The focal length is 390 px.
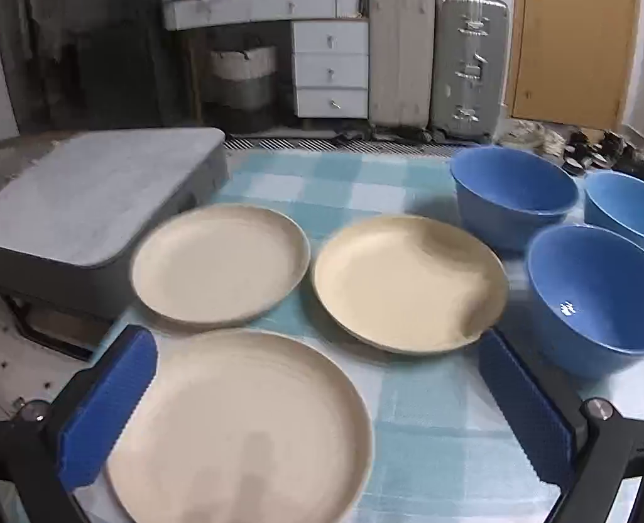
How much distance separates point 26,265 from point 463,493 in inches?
31.19

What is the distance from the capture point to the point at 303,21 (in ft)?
4.816

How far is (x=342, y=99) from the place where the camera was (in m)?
1.697

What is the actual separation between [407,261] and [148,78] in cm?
181.2

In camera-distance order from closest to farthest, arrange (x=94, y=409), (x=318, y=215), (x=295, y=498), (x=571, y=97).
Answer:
1. (x=94, y=409)
2. (x=295, y=498)
3. (x=318, y=215)
4. (x=571, y=97)

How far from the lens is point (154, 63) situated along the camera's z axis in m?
1.612

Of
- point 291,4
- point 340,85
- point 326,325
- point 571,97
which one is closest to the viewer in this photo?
point 326,325

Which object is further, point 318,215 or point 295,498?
point 318,215

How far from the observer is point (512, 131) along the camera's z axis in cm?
170.8

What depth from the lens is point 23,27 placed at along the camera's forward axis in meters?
1.496

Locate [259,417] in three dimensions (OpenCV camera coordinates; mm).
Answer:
(-48, 123, 283)

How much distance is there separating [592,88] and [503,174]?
7.315 ft

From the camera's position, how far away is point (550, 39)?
67.03 inches

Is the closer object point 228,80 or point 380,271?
point 380,271

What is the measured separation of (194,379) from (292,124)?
1773 mm

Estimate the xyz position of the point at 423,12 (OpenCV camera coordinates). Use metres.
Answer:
(0.446, -1.055, 1.365)

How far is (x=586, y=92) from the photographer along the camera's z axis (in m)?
1.862

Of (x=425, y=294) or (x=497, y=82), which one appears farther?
(x=497, y=82)

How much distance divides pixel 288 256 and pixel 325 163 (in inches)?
9.72

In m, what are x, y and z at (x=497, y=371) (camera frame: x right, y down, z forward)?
(0.049, 0.032, 0.099)

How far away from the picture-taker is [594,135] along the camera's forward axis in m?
1.896

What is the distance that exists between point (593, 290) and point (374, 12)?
5.040 feet

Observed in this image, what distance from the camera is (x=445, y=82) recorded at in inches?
61.23
